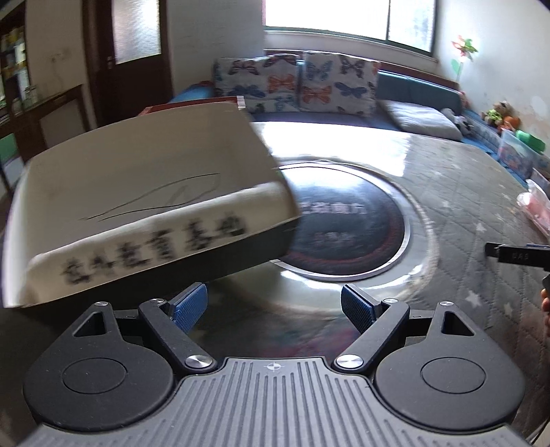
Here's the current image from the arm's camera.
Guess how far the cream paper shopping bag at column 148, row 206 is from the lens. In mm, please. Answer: 271 millimeters.
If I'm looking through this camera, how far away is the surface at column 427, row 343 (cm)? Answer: 6.3 centimeters.
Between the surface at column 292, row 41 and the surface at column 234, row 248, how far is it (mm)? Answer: 2657 millimeters.
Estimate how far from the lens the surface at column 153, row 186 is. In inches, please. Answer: 11.3 inches.
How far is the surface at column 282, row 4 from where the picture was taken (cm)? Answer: 195.0 centimeters.
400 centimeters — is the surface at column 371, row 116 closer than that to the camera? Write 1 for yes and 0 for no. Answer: 1
